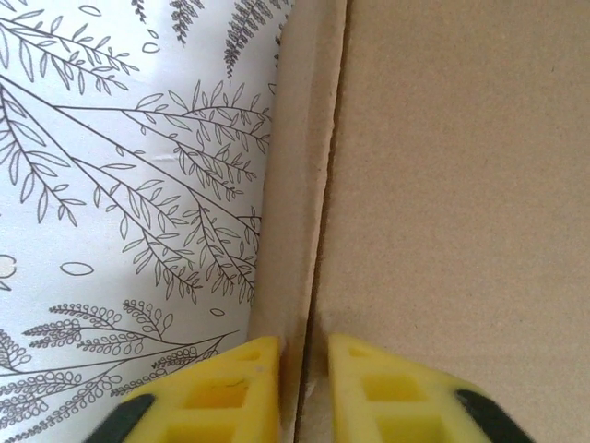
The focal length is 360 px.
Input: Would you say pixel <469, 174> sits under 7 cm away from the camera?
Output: no
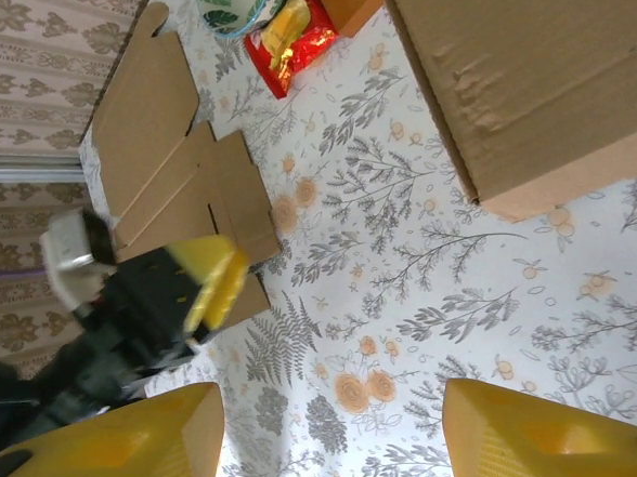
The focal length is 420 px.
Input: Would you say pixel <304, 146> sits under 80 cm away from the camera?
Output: yes
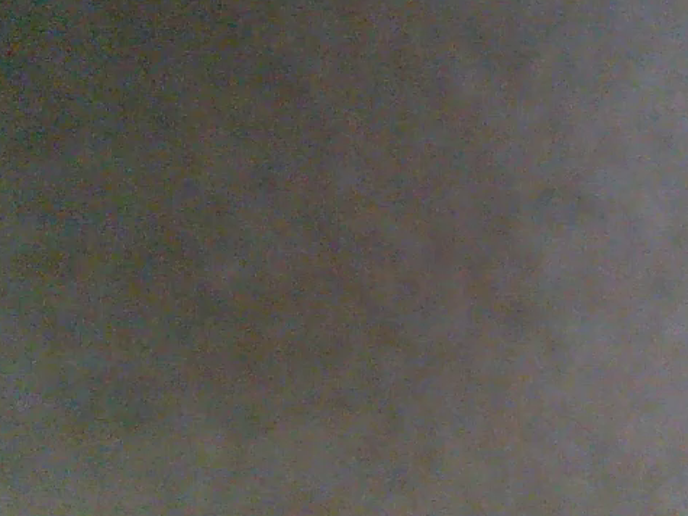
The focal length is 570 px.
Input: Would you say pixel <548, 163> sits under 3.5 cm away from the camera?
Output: yes
